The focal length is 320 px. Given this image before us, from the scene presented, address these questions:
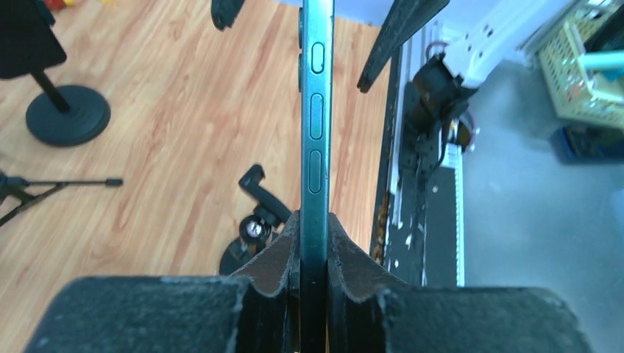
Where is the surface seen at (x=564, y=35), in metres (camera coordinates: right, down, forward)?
(0.523, -0.305, 0.666)

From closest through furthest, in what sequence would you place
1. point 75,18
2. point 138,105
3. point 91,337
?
point 91,337 → point 138,105 → point 75,18

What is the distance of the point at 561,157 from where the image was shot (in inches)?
24.54

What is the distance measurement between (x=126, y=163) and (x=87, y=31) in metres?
0.295

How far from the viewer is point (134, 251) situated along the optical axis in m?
0.432

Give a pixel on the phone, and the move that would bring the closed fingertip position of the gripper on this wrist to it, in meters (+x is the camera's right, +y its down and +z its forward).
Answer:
[315,110], offset (0.001, -0.037, -0.061)

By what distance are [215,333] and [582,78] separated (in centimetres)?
81.0

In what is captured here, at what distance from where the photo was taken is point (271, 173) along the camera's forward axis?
514 mm

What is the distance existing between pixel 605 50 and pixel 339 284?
0.905m

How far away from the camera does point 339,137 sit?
563 mm

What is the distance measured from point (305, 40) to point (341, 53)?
613mm

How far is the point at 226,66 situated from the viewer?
591 millimetres

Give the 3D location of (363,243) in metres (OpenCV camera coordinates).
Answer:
(0.069, 0.098, 0.488)

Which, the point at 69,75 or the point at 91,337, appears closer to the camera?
the point at 91,337

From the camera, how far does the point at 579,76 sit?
0.619 meters

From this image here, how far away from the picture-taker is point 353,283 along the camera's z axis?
0.072 meters

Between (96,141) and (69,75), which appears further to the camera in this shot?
(69,75)

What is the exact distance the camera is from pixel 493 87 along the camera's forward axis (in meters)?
0.677
